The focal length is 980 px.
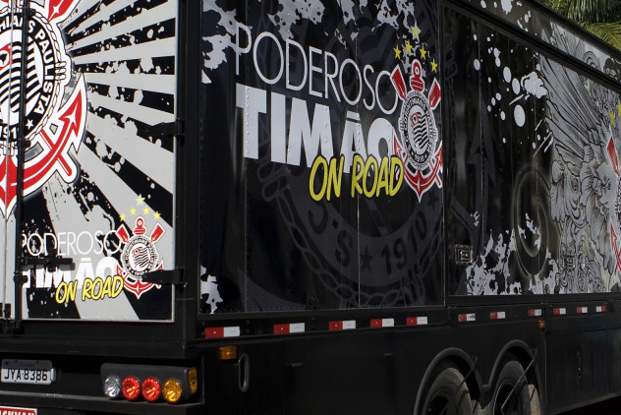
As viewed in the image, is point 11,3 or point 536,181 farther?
point 536,181

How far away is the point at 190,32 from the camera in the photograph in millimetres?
5206

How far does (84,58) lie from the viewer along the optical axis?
5.57 meters

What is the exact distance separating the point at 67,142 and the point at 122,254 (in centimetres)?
79

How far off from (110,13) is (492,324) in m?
4.12

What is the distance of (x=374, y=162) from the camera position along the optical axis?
6.63m

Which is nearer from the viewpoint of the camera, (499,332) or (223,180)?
(223,180)

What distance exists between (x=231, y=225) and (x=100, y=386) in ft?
3.73

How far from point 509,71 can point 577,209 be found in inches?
77.1

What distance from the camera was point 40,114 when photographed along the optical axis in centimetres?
571

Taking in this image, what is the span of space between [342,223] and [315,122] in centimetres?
67

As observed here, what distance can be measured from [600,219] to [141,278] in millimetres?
6552

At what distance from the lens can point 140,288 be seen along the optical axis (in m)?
5.18

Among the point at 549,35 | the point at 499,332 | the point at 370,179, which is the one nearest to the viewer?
the point at 370,179

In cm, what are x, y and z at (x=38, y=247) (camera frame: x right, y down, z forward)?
(-154, 22, 561)

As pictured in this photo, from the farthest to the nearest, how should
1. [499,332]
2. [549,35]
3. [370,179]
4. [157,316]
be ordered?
[549,35] → [499,332] → [370,179] → [157,316]

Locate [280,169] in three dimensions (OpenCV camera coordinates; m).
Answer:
(-0.18, -0.22, 5.78)

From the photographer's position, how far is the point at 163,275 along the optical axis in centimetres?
507

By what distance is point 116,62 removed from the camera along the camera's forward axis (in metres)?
5.43

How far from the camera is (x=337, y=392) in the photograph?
608 centimetres

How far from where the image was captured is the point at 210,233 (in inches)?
205

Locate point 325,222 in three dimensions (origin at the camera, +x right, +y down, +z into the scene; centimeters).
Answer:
(10, 9, 611)
